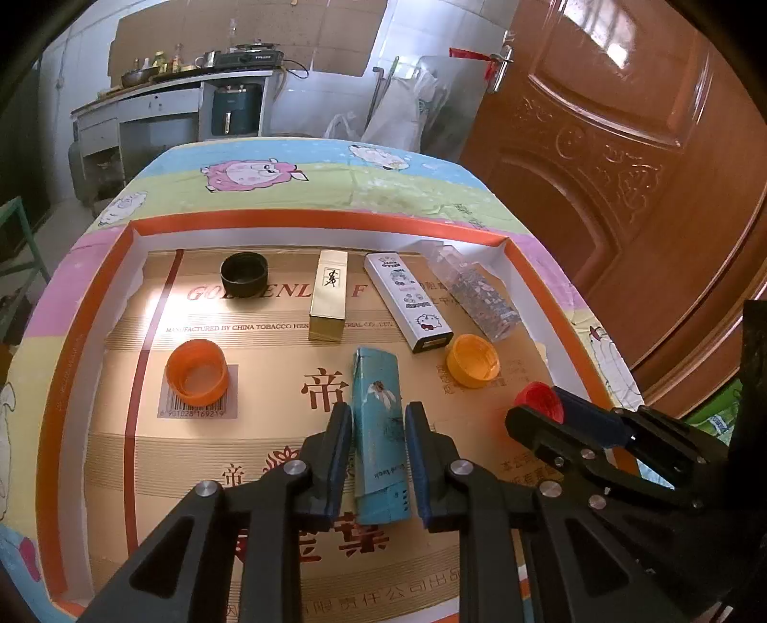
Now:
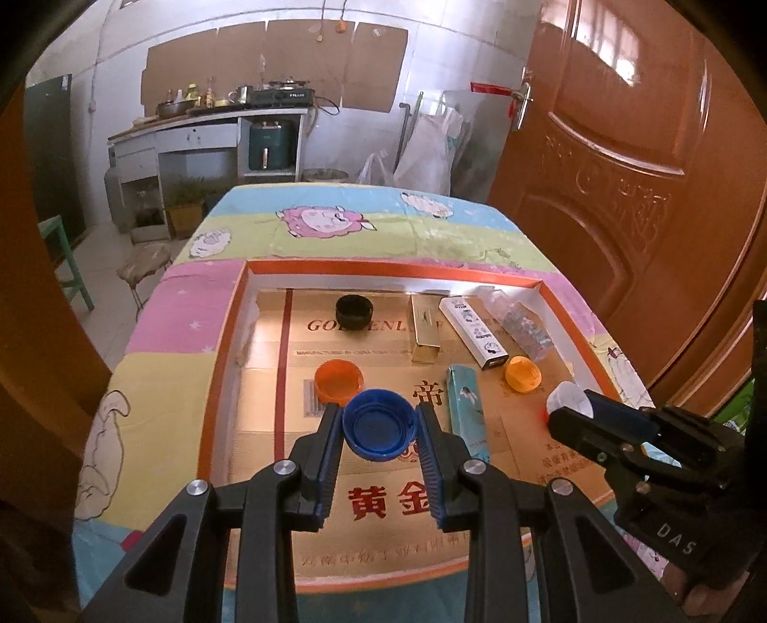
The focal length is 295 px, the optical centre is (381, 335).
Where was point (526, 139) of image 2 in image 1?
[503, 101]
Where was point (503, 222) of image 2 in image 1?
[468, 178]
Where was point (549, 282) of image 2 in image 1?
[518, 242]
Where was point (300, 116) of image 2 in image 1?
[265, 79]
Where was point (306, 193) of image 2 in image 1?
[242, 147]
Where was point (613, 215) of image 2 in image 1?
[596, 182]
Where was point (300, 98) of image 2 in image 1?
[266, 61]
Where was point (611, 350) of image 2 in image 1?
[594, 330]
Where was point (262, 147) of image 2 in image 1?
[225, 112]
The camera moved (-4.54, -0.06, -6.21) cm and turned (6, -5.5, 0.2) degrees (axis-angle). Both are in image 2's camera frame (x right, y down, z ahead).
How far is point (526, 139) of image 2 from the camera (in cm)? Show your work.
In image 1: (503, 101)
Lens distortion: too large to triangulate
Estimated depth ≈ 69.4 cm
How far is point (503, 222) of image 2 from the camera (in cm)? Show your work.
In image 1: (468, 178)
Lens distortion: too large to triangulate
Estimated depth ≈ 50.3 cm
